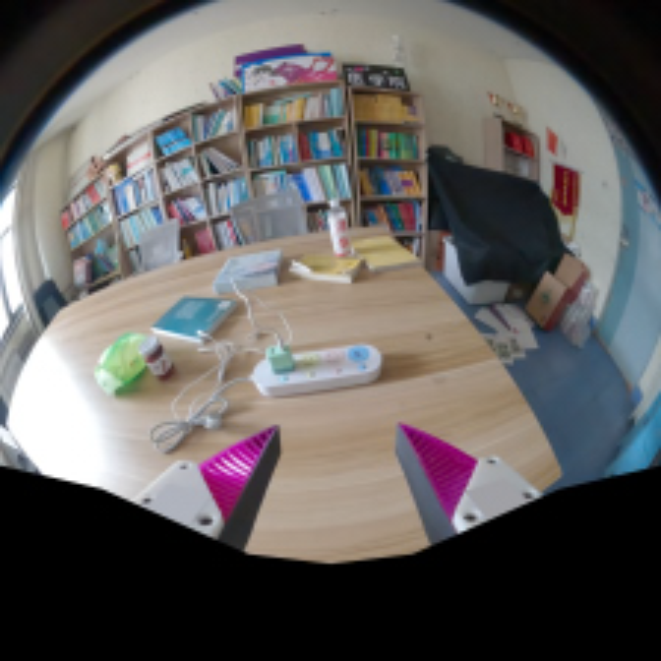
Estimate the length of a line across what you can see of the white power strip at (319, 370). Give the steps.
True span: about 22.7 cm
Opposite edges: (252, 380), (381, 362)
Apparent span = sqrt((381 - 252)^2 + (380 - 362)^2) = 130 px
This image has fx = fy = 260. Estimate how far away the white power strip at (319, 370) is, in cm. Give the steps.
Distance from the camera = focal length * true span / apparent span = 260 * 22.7 / 130 = 45.4 cm
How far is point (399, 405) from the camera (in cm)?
40.1
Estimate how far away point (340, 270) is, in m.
0.756
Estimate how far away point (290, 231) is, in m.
1.579
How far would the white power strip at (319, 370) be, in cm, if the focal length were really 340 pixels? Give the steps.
Distance from the camera = focal length * true span / apparent span = 340 * 22.7 / 130 = 59.4 cm
